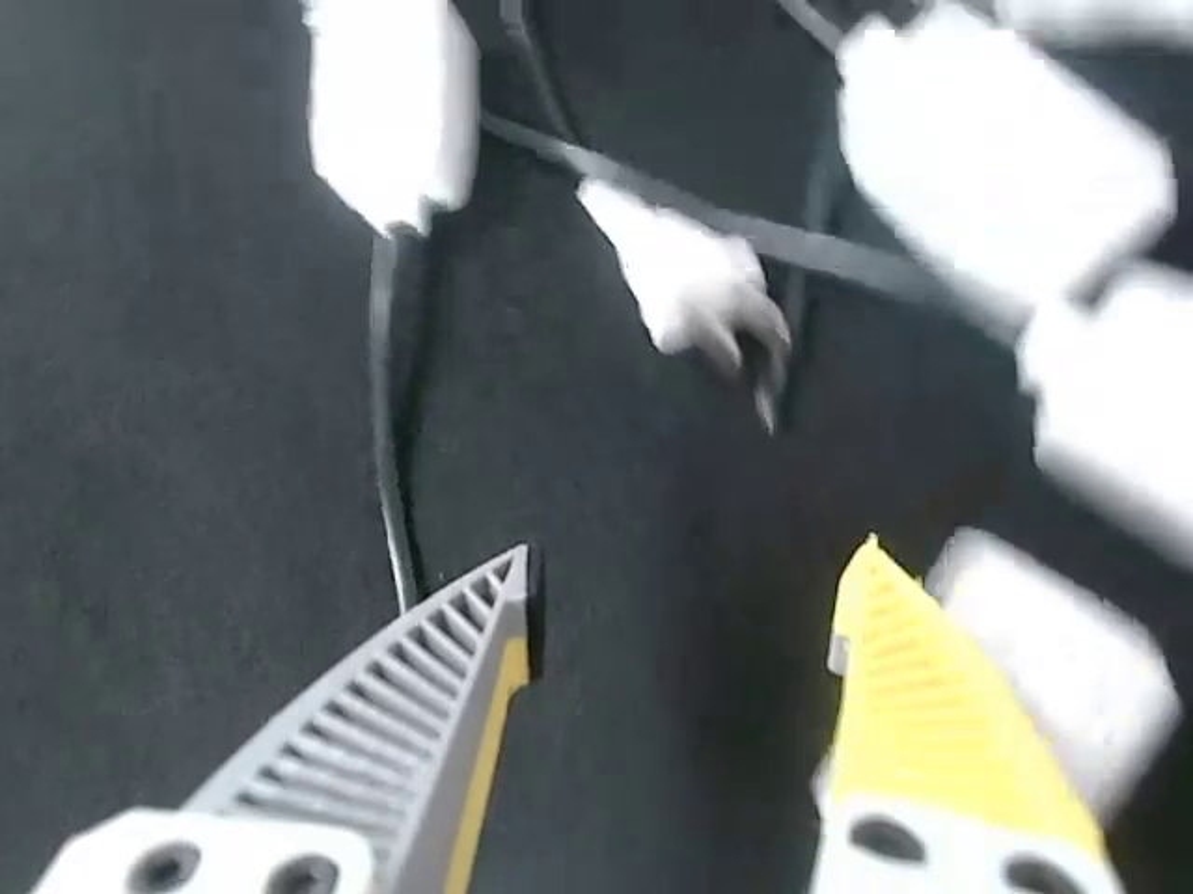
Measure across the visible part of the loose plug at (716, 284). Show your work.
Actual span ≈ 2.1 cm
Edge pixels: (643, 323), (759, 263)
Apparent span = √((759 − 643)² + (323 − 263)²) = 131 px
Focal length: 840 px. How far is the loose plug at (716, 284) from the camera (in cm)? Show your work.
Depth = focal length × actual span ÷ apparent span = 840 × 2.1 ÷ 131 = 13.5 cm
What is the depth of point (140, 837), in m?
0.071
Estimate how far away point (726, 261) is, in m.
0.131
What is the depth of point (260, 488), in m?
0.154
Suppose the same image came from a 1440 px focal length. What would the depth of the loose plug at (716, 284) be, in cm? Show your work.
Depth = focal length × actual span ÷ apparent span = 1440 × 2.1 ÷ 131 = 23.1 cm
